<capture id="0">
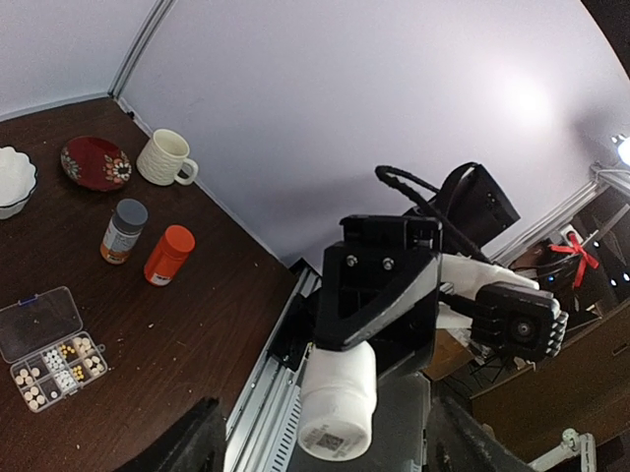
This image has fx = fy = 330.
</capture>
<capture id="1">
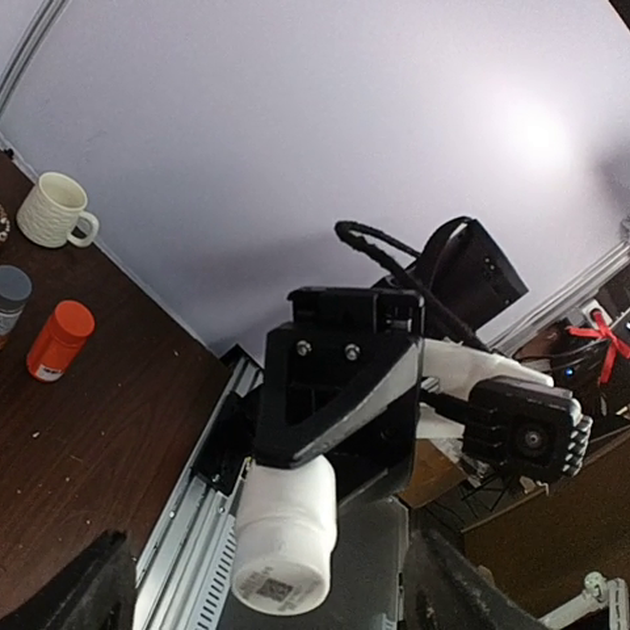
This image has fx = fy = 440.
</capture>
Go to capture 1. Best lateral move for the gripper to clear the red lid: right.
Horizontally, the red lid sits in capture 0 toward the left.
